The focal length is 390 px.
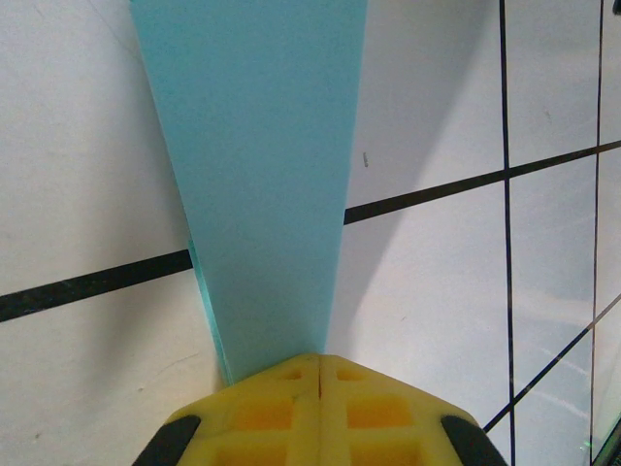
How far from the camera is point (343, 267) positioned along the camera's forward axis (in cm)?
10.0

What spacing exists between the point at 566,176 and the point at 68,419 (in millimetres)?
209

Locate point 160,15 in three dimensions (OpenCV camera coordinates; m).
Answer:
(-0.025, -0.037, 0.063)

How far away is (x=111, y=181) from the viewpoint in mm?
65

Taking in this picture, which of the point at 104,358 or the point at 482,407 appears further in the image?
the point at 482,407

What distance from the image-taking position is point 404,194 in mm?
111

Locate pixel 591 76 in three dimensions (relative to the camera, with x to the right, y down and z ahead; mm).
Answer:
(140, -79, 189)

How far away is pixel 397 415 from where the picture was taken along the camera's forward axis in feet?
0.233

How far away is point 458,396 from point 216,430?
0.357ft

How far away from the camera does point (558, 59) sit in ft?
0.542

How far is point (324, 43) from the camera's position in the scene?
0.278 ft

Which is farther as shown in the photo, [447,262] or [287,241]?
[447,262]

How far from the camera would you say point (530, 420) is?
181mm

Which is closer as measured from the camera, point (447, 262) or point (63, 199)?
point (63, 199)

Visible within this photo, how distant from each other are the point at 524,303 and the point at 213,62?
16.0 cm

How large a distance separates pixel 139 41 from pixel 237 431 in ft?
0.220

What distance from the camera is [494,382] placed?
0.156m

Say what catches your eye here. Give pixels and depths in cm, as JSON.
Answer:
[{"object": "paper", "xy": [257, 175], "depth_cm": 7.8}]
